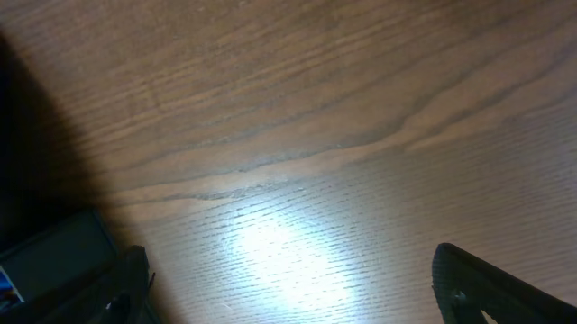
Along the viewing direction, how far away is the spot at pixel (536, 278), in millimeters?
around 226 mm

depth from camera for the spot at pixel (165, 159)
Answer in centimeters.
around 24 cm

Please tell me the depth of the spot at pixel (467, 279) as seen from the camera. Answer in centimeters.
around 8 cm

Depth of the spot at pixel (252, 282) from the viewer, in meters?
around 0.26 m

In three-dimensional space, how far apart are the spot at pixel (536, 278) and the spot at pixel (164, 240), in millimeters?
around 307 mm

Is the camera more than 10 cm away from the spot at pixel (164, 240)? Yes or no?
yes

